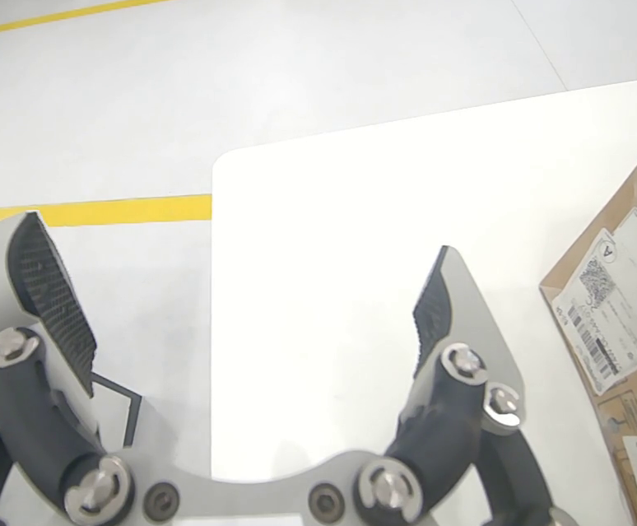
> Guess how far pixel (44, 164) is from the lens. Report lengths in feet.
approximately 4.4 feet
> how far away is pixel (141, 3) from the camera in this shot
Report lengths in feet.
approximately 6.2 feet
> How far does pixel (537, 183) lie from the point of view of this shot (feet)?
approximately 1.4 feet
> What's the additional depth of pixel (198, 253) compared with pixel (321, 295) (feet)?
approximately 2.4 feet
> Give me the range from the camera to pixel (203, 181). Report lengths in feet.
approximately 4.1 feet
